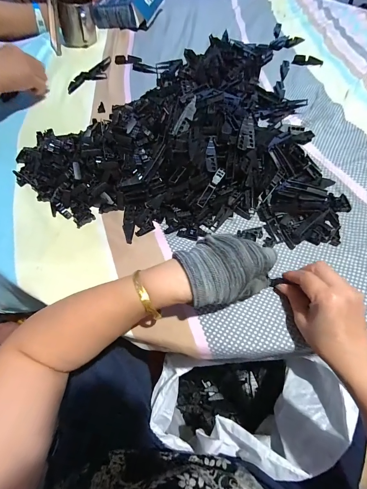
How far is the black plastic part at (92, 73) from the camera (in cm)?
63.8
